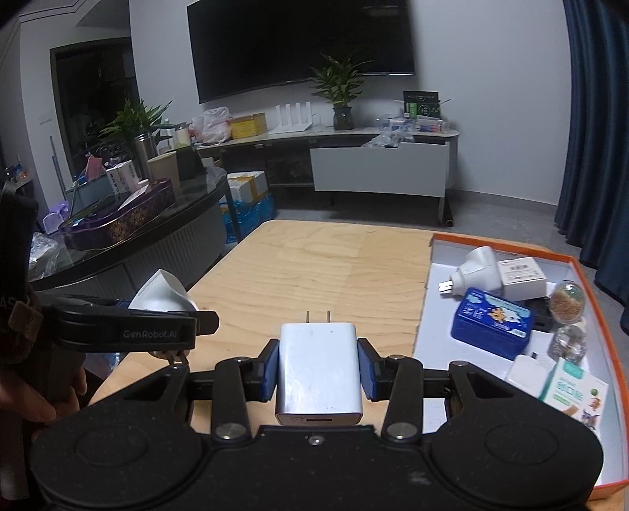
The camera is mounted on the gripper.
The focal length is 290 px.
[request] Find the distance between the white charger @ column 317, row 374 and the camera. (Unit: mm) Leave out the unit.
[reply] 112
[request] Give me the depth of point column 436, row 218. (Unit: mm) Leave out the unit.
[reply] 1400
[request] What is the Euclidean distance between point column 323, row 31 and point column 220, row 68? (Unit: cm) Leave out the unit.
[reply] 72.3
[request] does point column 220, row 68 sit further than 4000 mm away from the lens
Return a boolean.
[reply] false
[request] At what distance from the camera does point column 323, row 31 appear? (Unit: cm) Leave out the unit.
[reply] 117.7
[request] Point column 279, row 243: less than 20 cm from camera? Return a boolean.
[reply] false
